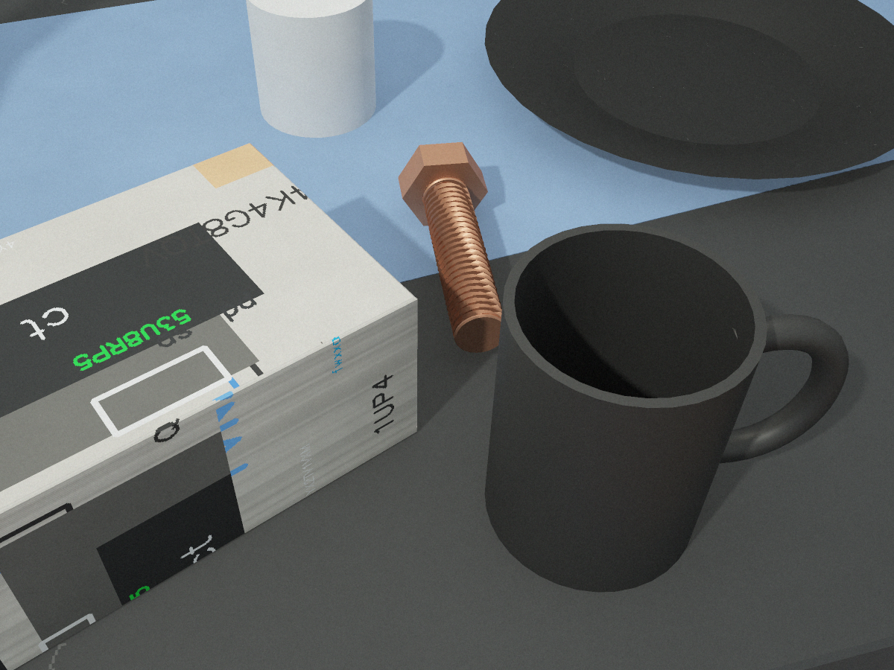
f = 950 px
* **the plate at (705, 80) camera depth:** 0.484m
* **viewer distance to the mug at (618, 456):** 0.239m
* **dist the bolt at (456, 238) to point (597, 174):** 0.104m
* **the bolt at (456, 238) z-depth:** 0.360m
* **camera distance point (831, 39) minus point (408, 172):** 0.110m
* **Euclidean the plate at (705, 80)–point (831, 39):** 0.079m
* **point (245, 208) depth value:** 0.307m
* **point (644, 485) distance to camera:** 0.247m
